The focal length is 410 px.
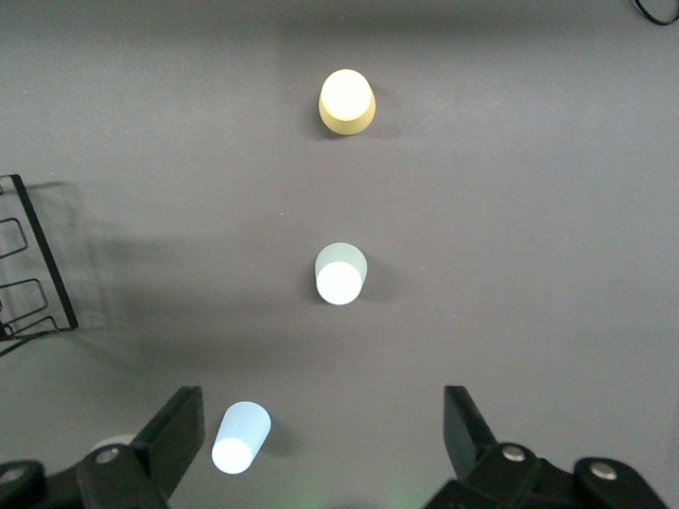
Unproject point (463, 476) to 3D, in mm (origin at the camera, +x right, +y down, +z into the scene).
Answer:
(36, 65, 120)

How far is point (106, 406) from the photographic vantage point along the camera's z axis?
2.122ft

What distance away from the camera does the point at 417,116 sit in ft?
1.810

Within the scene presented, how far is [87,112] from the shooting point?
558mm

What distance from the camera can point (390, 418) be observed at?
642 mm

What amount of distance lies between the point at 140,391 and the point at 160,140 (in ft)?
1.269

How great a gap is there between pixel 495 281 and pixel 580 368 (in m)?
0.195

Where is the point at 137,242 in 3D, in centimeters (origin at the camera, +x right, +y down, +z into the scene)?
(-29.7, -2.0, 59.3)

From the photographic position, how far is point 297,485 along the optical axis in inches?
26.37

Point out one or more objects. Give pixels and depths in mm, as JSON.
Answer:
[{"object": "rack", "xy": [33, 265], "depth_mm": 603}]

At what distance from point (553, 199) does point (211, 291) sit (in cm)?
50.6

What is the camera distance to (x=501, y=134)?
55.4cm

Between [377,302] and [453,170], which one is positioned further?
[377,302]

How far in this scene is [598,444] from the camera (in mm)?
644

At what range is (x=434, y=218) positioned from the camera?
0.578 meters

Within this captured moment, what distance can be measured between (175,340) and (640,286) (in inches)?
27.30

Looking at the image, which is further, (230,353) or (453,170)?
(230,353)
